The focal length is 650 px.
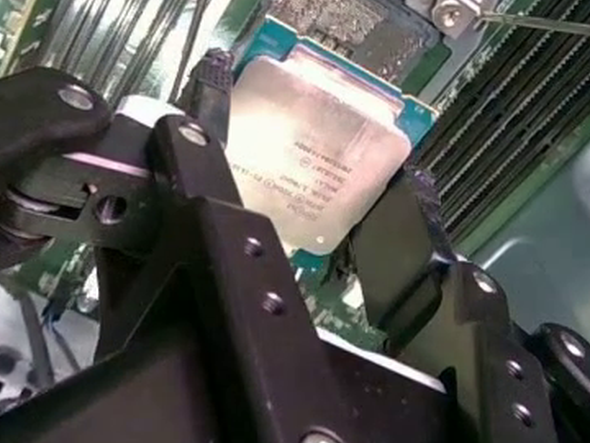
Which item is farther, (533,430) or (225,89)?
(225,89)

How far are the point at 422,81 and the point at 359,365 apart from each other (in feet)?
0.448

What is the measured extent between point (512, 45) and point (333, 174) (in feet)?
0.287

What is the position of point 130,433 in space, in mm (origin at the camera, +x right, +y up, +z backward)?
(-16, -20, -62)

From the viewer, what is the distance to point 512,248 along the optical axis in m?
0.232

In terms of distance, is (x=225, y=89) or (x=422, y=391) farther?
(x=225, y=89)

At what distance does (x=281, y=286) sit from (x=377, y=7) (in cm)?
13.3

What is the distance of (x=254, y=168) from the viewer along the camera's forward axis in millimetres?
147

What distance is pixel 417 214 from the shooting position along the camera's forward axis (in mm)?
139

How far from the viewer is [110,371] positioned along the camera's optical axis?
0.068 meters

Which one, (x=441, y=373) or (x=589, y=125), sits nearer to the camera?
(x=441, y=373)

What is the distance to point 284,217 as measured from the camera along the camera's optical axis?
0.155 metres

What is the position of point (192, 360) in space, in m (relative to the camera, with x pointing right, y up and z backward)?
(-0.012, -0.016, -0.074)

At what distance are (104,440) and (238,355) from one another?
16mm

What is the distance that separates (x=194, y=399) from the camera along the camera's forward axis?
0.069 meters

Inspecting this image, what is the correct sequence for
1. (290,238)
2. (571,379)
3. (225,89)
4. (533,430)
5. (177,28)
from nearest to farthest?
(533,430) < (571,379) < (225,89) < (290,238) < (177,28)

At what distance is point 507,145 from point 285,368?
16.6 centimetres

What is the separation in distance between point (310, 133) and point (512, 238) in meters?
0.118

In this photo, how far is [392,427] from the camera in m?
0.083

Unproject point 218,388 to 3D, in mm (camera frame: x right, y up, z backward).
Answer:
(-8, -18, -71)

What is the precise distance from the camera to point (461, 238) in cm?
23.9

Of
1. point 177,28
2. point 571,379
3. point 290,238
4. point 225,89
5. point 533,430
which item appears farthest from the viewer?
point 177,28

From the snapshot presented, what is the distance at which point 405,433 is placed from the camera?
0.083 metres
